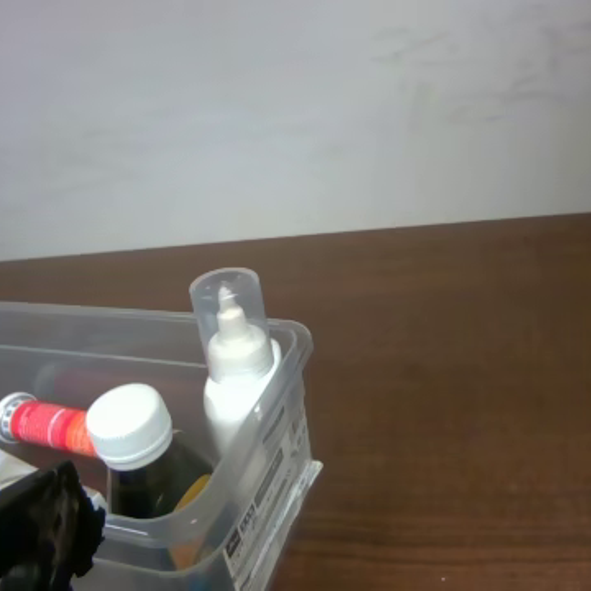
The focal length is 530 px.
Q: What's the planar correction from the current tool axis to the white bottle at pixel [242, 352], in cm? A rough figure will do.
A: 4 cm left; 5 cm down
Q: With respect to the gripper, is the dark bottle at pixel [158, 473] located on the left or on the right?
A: left
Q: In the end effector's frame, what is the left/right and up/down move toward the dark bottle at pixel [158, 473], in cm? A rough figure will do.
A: 7 cm left; 8 cm down
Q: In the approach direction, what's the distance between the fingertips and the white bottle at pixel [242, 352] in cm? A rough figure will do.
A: 12 cm
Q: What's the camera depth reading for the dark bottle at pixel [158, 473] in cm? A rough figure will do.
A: 21 cm
